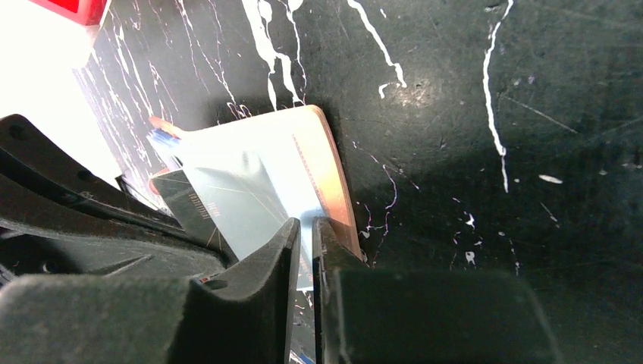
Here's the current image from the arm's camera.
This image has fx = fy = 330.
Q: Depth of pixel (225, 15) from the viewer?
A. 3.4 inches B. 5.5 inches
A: B
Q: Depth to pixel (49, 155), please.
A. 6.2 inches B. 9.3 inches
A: A
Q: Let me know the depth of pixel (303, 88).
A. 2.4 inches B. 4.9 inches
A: B
